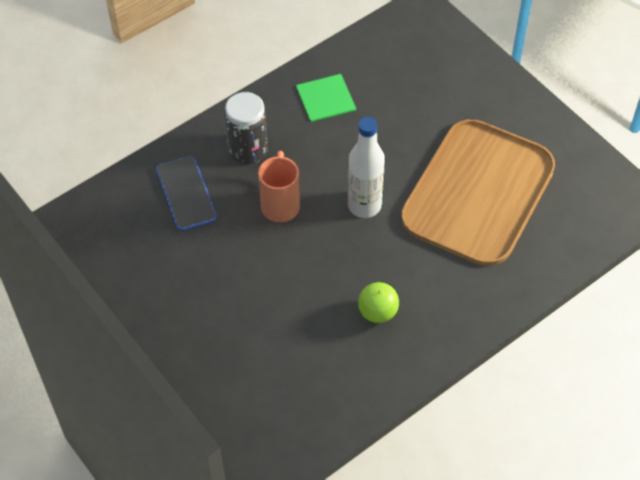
the tile at x=326, y=97 camera range: 2.5 meters.
measured depth of the bottle at x=366, y=172: 2.2 meters.
the mug at x=279, y=188 depth: 2.2 meters.
depth of point x=516, y=166: 2.4 meters.
depth of the jar at x=246, y=128: 2.3 meters.
distance between the jar at x=246, y=128 and point x=459, y=193: 0.4 meters.
